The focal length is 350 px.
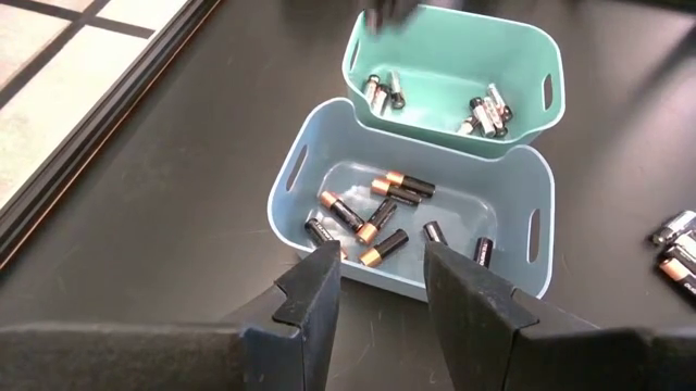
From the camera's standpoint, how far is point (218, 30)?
1.494ft

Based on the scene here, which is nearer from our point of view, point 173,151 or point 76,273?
point 76,273

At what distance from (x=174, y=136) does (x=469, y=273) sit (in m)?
0.370

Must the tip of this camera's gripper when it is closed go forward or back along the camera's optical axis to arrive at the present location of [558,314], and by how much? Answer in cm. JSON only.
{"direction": "back", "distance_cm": 4.6}

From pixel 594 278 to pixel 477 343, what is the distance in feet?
1.031

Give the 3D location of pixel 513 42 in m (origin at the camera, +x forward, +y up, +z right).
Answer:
(0.383, 0.172, 0.179)

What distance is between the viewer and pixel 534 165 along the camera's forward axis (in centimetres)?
28.3

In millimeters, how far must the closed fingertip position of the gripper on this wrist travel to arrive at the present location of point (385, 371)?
200

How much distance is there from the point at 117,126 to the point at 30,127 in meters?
1.407

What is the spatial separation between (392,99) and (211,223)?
23.4cm

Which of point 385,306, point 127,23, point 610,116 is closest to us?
point 385,306

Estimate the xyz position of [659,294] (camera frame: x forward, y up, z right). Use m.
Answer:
(0.310, -0.086, 0.275)

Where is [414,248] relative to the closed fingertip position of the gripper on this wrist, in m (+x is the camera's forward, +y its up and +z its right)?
(0.207, -0.025, 0.047)

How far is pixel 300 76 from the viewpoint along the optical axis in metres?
0.422

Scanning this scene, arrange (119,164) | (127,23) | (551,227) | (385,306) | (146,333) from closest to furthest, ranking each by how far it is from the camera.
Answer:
(146,333)
(551,227)
(385,306)
(119,164)
(127,23)

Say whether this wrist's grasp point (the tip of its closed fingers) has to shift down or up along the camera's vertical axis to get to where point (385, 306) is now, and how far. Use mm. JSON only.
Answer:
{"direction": "down", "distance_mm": 72}

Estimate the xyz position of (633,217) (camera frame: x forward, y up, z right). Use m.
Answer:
(0.347, -0.019, 0.281)

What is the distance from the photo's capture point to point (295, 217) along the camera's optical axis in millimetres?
299

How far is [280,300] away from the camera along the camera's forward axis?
0.067m

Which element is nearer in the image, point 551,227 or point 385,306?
point 551,227

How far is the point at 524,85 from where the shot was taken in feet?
1.278

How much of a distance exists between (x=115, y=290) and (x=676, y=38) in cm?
74.1

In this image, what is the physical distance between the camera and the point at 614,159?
1.249ft

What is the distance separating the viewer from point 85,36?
160.6cm

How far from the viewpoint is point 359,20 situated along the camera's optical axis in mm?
348

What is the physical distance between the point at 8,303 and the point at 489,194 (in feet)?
1.389

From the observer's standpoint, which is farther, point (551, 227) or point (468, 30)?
point (468, 30)
